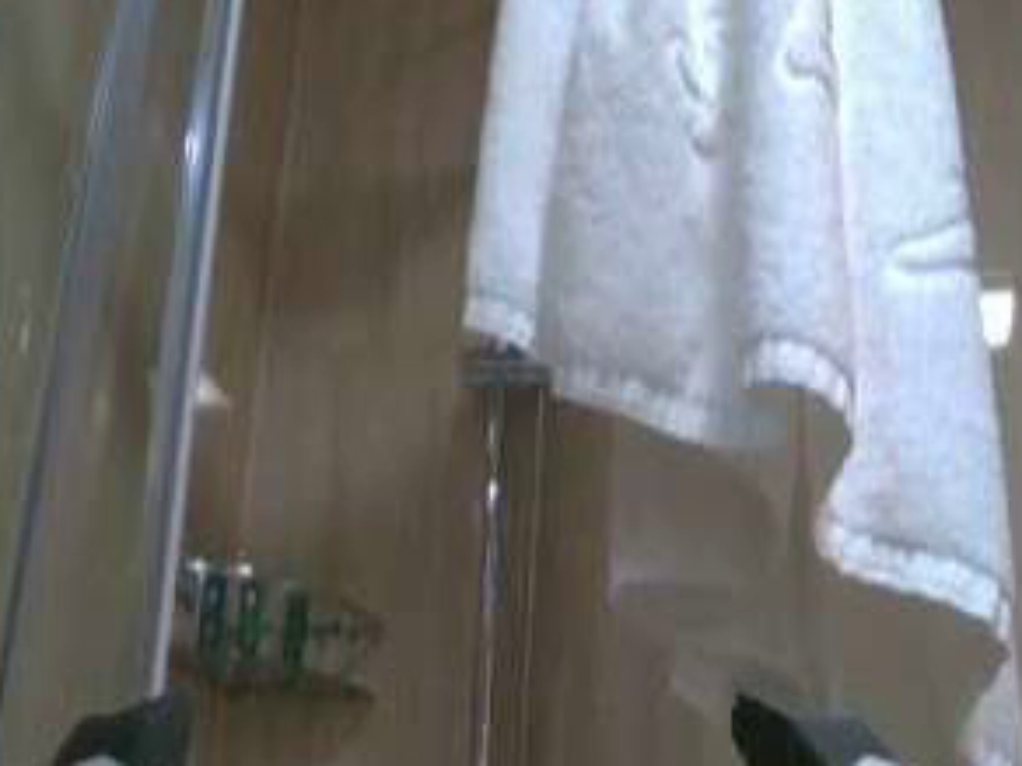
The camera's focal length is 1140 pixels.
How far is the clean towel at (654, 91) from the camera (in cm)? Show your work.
Physical size: about 25.5 cm
Edge pixels: (489, 112), (948, 54)
Size in the image = sqrt((948 - 489)^2 + (112 - 54)^2) = 463 px
Distance = focal length * physical size / size in the image = 1140 * 25.5 / 463 = 62.8 cm
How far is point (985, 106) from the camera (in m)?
1.37
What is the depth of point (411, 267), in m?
1.65
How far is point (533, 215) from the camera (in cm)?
66.6
